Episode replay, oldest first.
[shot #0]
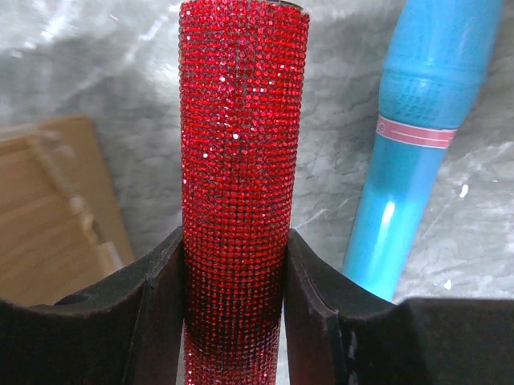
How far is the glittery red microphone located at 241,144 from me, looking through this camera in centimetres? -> Looks like 9.8 centimeters.
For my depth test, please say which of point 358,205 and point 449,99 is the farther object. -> Point 358,205 is further away.
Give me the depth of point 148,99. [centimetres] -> It's about 20.6 centimeters away.
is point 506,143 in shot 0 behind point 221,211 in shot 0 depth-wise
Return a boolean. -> True
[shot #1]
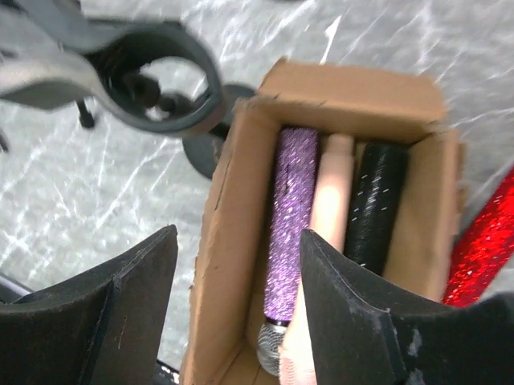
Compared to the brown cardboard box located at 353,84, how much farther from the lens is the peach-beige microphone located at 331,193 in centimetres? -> About 7.4 centimeters.
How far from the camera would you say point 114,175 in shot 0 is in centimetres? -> It's roughly 22.5 centimeters from the lens.
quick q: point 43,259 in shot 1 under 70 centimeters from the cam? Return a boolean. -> True
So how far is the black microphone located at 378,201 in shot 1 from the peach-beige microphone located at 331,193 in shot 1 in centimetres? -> Looks like 4.3 centimeters.
